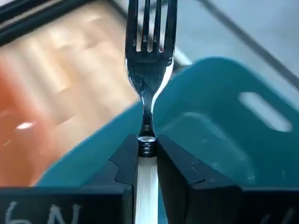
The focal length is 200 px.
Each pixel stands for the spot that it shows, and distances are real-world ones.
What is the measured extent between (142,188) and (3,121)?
29.9cm

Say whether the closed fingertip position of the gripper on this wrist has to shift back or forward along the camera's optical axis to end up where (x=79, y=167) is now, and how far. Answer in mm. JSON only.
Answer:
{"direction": "forward", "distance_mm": 103}

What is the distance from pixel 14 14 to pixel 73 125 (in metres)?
0.267

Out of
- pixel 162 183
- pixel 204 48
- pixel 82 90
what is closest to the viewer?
pixel 162 183

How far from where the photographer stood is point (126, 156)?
0.257 ft

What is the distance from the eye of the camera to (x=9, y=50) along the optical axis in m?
0.351

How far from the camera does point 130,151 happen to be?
83 mm

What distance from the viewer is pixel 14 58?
1.138 feet

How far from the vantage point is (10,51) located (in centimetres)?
35.1

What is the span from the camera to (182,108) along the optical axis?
307mm

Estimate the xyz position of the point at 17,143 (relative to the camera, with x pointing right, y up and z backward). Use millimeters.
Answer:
(-198, -47, -286)

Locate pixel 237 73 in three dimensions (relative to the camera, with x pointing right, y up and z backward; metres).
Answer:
(0.101, 0.045, -0.243)

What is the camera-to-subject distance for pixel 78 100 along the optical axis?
1.076ft

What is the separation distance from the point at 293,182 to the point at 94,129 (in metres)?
0.263

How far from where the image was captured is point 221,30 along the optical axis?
154.4cm

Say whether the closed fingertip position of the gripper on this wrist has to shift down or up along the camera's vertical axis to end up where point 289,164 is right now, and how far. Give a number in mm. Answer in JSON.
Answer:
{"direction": "down", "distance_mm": 43}

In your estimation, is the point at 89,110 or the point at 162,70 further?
the point at 89,110

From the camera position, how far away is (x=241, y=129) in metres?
0.288

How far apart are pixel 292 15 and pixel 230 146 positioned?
73.26 inches

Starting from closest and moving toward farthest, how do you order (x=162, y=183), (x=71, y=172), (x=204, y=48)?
(x=162, y=183)
(x=71, y=172)
(x=204, y=48)

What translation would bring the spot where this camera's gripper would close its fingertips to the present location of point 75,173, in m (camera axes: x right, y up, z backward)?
(-0.082, -0.050, -0.106)

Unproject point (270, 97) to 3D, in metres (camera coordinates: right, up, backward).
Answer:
(0.132, 0.015, -0.233)

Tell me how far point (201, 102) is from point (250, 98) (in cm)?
6.6

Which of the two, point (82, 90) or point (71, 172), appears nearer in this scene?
point (71, 172)

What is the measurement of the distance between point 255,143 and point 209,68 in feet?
0.401

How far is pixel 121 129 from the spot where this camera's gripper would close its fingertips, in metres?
0.116

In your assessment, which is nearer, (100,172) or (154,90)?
(100,172)
